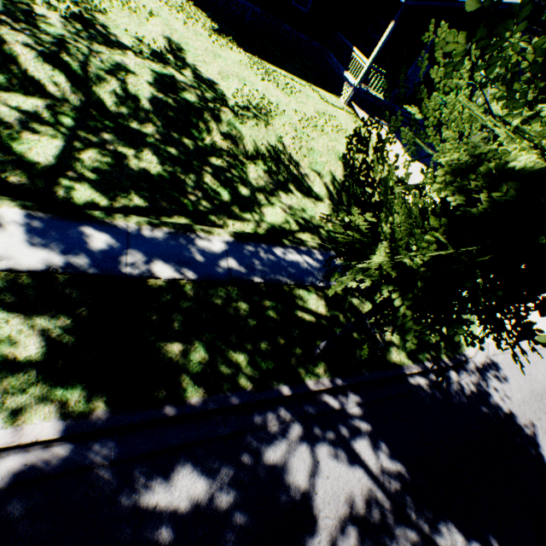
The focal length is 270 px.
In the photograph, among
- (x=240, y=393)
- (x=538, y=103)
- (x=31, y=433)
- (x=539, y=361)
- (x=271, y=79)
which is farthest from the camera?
(x=271, y=79)

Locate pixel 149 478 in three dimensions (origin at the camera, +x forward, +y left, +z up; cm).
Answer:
(315, 142, -237)

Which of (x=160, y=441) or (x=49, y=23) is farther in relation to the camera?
(x=49, y=23)

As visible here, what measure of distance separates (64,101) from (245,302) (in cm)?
595

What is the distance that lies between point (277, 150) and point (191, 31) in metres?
6.48

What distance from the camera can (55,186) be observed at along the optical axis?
15.8 ft

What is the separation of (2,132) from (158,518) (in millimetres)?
6628

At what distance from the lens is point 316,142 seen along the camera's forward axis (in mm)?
9680

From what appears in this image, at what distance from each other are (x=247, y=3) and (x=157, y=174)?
1448 cm

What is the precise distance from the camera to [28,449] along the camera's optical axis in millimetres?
2875

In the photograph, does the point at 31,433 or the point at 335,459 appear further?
the point at 335,459

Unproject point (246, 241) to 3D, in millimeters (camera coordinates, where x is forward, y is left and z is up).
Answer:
(5984, 589, 683)

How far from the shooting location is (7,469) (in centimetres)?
273

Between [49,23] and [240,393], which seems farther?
[49,23]

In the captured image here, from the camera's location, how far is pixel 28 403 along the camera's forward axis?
9.80ft

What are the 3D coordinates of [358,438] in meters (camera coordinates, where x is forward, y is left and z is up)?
(4.58, -1.44, -2.77)

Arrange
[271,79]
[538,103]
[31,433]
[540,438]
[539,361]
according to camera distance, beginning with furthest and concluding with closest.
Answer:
[271,79] > [539,361] > [540,438] > [31,433] > [538,103]

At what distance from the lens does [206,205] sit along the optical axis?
20.6ft

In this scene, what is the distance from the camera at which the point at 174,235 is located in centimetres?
521

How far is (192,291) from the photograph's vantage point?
4680mm

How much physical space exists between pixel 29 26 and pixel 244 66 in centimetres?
663

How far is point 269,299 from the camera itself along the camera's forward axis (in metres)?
5.31

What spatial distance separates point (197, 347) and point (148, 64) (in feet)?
26.8
